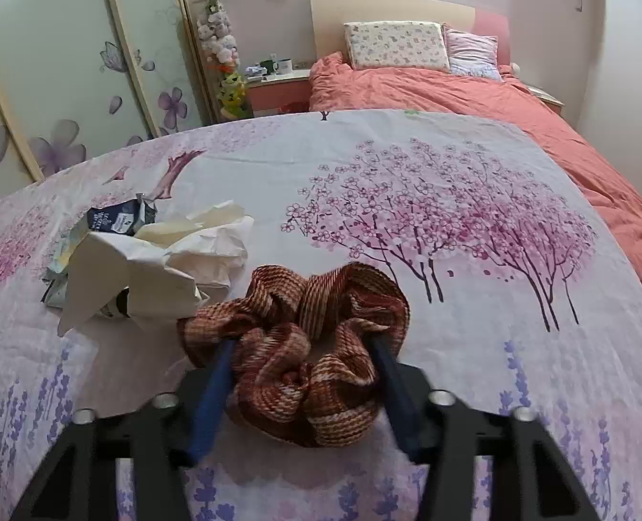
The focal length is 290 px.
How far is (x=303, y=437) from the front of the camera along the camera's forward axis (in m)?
0.090

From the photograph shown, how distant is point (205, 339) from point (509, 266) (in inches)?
6.82

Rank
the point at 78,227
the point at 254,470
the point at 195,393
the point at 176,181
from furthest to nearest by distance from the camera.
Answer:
1. the point at 176,181
2. the point at 78,227
3. the point at 254,470
4. the point at 195,393

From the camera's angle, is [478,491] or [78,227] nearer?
[478,491]

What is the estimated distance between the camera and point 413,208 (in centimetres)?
19.9

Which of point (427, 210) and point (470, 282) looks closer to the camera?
point (470, 282)

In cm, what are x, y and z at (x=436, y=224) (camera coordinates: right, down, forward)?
(7.7, -2.4, 18.7)

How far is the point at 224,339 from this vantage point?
0.103 metres

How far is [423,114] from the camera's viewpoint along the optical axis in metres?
0.322

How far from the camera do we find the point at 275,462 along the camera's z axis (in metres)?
0.098

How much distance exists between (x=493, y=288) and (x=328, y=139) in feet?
0.693

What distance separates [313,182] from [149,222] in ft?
0.419

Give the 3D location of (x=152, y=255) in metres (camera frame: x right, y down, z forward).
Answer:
(-0.061, -0.002, 0.095)

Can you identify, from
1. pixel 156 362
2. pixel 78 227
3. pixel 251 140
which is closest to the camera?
pixel 156 362

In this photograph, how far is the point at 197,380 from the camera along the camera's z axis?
7.9cm

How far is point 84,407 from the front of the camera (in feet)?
0.355

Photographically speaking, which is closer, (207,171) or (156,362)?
(156,362)

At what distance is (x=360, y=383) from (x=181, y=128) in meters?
1.969

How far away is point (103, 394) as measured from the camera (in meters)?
0.114

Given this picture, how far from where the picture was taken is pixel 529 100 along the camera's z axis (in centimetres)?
122.7

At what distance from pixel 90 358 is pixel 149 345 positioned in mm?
48

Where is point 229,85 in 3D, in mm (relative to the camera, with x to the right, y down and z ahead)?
(-612, -1208, 1694)

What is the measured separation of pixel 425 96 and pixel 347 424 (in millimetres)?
1430
